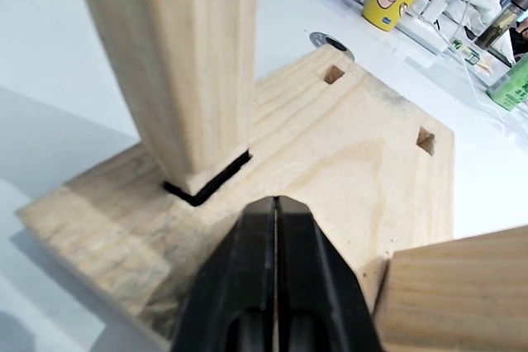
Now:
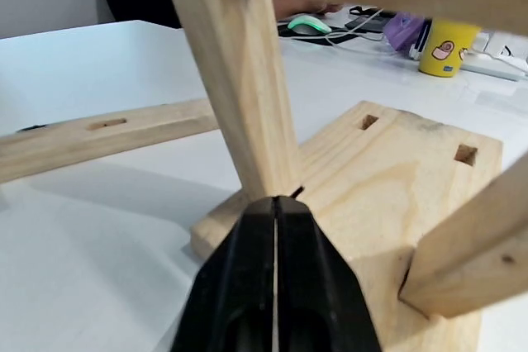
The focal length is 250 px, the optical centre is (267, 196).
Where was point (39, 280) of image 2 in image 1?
out of view
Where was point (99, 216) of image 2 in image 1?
out of view
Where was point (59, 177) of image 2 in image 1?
out of view
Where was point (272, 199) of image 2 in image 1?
on the gripper
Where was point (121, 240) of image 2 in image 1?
out of view
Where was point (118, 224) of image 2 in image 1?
out of view
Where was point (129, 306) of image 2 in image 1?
out of view
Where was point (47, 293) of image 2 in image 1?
out of view
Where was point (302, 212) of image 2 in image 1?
on the gripper
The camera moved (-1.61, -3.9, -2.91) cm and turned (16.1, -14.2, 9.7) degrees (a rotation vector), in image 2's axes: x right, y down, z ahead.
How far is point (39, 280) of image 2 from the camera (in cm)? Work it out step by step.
Match in image 1: out of view, so can't triangulate
Depth by eye ≈ 13.2 cm
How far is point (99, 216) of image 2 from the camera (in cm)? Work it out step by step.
Match in image 1: out of view, so can't triangulate
Depth by eye ≈ 16.6 cm
